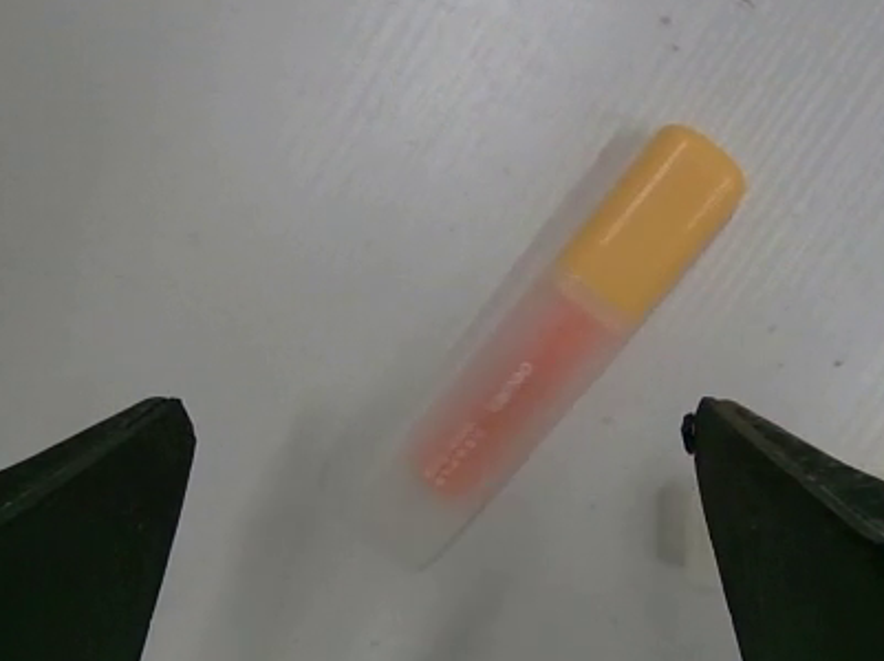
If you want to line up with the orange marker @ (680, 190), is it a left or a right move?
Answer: right
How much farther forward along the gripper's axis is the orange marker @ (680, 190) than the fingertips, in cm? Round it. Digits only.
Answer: 6
